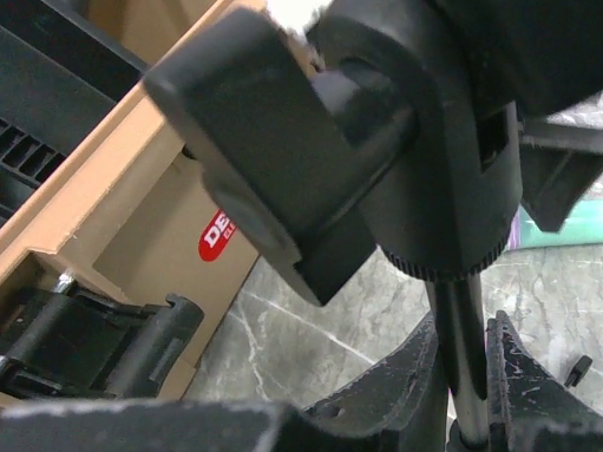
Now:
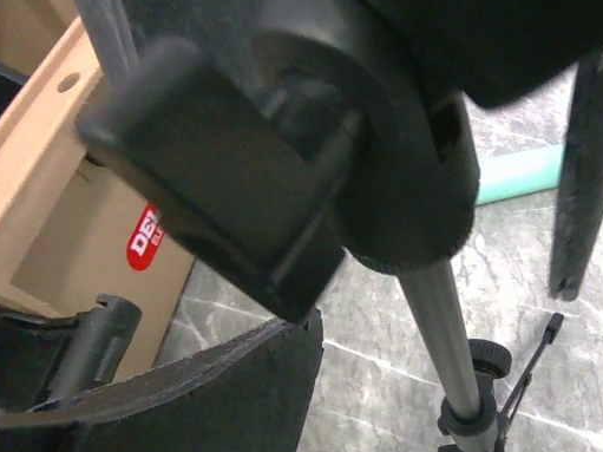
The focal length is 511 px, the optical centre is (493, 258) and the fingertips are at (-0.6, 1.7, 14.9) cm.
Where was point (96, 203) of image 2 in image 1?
[181, 194]
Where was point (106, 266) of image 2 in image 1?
[179, 254]
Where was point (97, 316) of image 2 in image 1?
[163, 315]
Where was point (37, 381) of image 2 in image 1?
[97, 363]
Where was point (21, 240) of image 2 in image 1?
[110, 226]
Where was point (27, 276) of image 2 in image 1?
[108, 261]
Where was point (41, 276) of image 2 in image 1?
[120, 262]
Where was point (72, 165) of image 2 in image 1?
[169, 158]
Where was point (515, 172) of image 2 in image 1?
[583, 220]
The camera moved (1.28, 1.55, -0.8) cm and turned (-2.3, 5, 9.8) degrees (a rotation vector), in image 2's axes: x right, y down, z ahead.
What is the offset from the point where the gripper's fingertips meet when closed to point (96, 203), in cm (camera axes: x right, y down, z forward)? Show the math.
In image 1: (181, 194)
Lens distortion: small
Corrected for the turn = (181, 194) rotated by (2.3, -5, -9.8) degrees = (106, 230)
Disparity in y = 230 - 203 = 27 px
Pixels from centre = 230 - 258 = -28 px
Depth = (focal length * move down - pixels from centre * move ahead) / disparity = (511 * 1.55 - (-28) * (-0.8)) / 27 = (792.05 - 22.4) / 27 = 769.65 / 27 = 28.5 cm
Right of the camera: about -22.5 cm
Down from the camera: about -3.1 cm
From the fingertips = (right, down, depth) - fingertips = (-22.5, -3.1, 28.5) - (-0.6, 1.7, 14.9) = (-21.9, -4.8, 13.6) cm
Is that point where the fingertips would close? no
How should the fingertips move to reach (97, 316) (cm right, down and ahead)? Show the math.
In image 1: (163, 315)
Lens distortion: small
Corrected for the turn = (163, 315) rotated by (2.3, -5, -9.8) degrees = (112, 360)
Disparity in y = 360 - 316 = 44 px
Pixels from centre = 360 - 258 = 102 px
Depth = (focal length * move down - pixels from centre * move ahead) / disparity = (511 * 1.55 - 102 * (-0.8)) / 44 = (792.05 - (-81.6)) / 44 = 873.65 / 44 = 19.9 cm
Right of the camera: about -15.6 cm
Down from the camera: about 2.3 cm
From the fingertips = (right, down, depth) - fingertips = (-15.6, 2.3, 19.9) - (-0.6, 1.7, 14.9) = (-15.0, 0.6, 5.0) cm
Is that point where the fingertips would close? no
